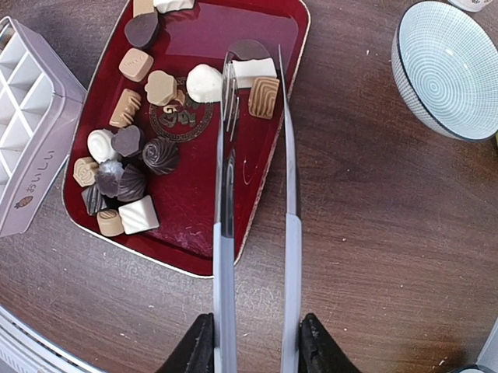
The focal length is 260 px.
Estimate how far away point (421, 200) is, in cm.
19.6
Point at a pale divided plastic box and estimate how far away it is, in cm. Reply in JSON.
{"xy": [42, 96], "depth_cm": 17.4}
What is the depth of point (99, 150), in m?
0.193
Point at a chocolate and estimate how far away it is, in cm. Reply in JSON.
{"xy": [161, 157], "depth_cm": 18.8}
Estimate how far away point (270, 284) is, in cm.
20.4
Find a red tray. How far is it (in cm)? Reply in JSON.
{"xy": [196, 36], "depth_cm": 20.2}
